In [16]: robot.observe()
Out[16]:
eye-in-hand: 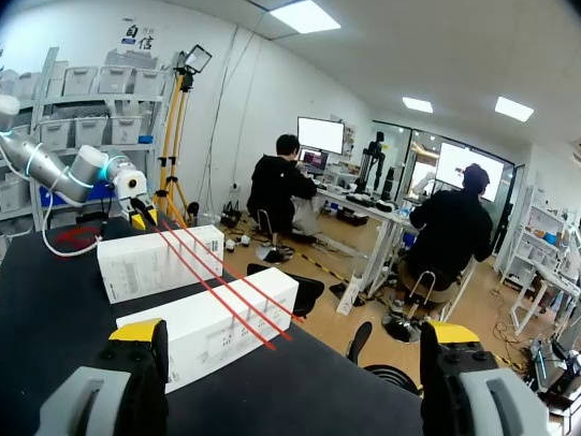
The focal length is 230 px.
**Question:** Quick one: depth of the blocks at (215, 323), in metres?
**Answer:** Approx. 0.24 m.

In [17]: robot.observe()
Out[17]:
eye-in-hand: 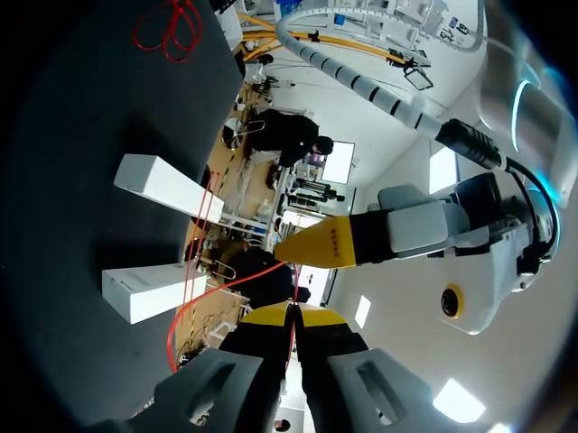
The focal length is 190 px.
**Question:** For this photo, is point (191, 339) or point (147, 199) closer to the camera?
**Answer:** Point (147, 199).

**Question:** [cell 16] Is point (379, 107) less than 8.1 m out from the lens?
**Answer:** Yes.

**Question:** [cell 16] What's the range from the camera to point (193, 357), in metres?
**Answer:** Approx. 0.23 m.

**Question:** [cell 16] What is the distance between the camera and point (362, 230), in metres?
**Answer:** Approx. 3.67 m.

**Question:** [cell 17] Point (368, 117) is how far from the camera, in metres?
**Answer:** Approx. 2.63 m.

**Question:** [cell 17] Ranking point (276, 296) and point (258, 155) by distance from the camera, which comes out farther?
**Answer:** Point (258, 155).

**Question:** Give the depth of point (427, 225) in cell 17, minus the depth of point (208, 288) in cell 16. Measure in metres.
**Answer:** -0.21 m.

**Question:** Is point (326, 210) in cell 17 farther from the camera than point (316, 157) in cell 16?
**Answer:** Yes.

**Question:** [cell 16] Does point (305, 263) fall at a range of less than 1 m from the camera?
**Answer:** No.

